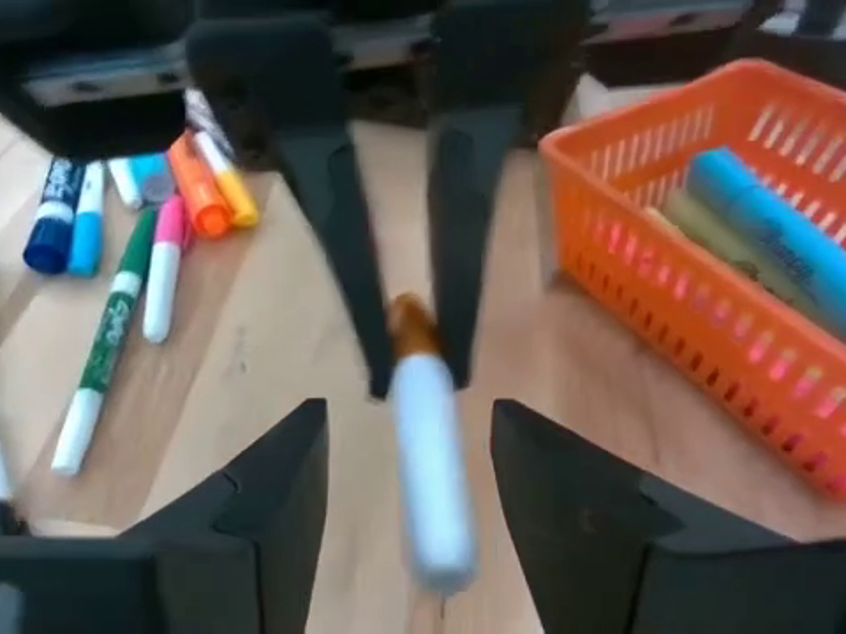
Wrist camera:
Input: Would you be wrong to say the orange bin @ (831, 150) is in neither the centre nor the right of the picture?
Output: yes
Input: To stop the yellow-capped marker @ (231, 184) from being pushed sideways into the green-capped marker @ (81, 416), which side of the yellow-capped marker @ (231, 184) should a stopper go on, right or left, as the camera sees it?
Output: left
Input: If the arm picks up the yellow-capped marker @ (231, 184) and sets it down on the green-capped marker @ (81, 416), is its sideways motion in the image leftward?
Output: yes
